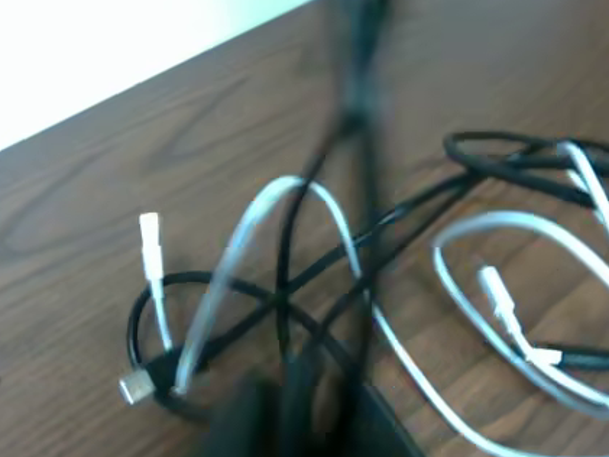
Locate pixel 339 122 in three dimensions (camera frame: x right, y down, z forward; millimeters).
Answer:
(23, -70, 312)

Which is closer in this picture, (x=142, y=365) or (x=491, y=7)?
(x=142, y=365)

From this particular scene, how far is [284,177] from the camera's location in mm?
280

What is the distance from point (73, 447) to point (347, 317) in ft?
0.409

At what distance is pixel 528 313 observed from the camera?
202 mm

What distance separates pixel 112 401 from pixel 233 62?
11.03 inches

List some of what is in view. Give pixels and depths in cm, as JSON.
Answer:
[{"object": "white plug", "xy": [149, 239], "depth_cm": 25.2}]

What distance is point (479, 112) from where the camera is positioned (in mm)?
300

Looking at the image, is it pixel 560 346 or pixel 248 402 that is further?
pixel 560 346

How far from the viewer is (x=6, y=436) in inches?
7.61

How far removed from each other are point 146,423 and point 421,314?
0.408 feet

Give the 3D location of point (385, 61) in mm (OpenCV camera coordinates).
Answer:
(61, -127, 356)

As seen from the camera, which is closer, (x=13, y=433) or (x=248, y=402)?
(x=248, y=402)

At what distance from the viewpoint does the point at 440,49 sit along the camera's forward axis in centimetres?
35.9

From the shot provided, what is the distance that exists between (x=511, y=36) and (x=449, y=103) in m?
0.103

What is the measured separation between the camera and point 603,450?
16.3 cm

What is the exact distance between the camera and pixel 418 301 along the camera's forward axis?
212 mm

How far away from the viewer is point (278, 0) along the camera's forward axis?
41.5cm
